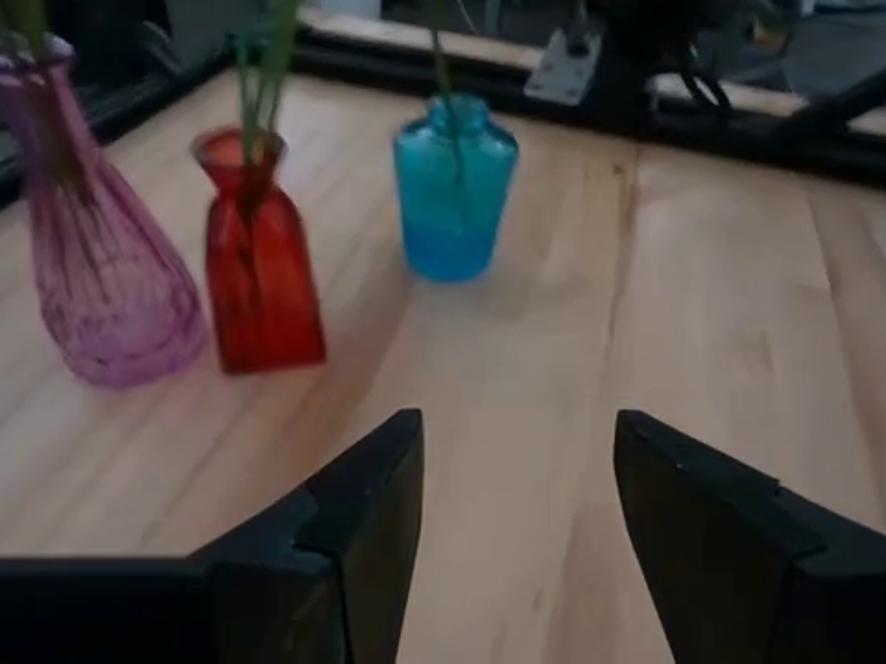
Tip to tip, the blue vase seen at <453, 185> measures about 10.3 cm.
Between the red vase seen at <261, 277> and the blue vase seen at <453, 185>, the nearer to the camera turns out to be the red vase.
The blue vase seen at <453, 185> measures 6.2 cm across.
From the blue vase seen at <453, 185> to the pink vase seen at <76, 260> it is 17.8 cm.
